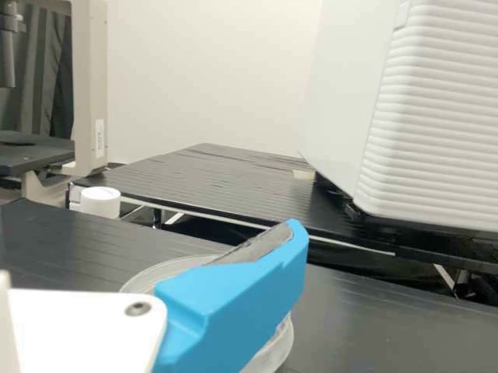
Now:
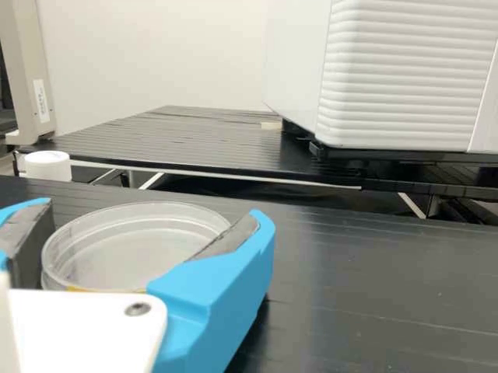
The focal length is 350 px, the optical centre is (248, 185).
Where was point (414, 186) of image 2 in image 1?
[449, 260]
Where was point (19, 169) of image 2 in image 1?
[70, 199]
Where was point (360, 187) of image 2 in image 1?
[394, 254]
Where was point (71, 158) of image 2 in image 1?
[121, 195]
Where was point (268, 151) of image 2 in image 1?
[299, 203]
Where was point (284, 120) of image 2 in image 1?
[318, 174]
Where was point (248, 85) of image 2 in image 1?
[283, 130]
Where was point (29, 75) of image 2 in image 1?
[93, 115]
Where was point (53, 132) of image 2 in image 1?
[104, 166]
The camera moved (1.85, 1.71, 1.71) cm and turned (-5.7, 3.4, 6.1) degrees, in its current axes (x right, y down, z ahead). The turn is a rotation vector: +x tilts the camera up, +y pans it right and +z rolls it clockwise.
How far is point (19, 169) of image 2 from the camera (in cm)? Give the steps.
Same point in image 1: (70, 199)
Lens distortion: small
Corrected for the turn = (70, 199) rotated by (5.7, -3.4, -6.1) degrees = (44, 185)
Disparity in x = 44 - 19 = 25 px
Pixels from centre = 44 - 248 = -204 px
Depth = (focal length × move right - pixels from centre × move ahead) / disparity = (350 × 1.85 - (-204) × 1.71) / 25 = (647.5 - (-348.84)) / 25 = 996.34 / 25 = 39.9 cm
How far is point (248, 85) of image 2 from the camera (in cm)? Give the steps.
Same point in image 1: (283, 130)
Lens distortion: small
Corrected for the turn = (283, 130) rotated by (5.7, -3.4, -6.1) degrees = (255, 92)
Disparity in x = 255 - 248 = 7 px, too small to triangulate
Depth ≈ 102.9 cm
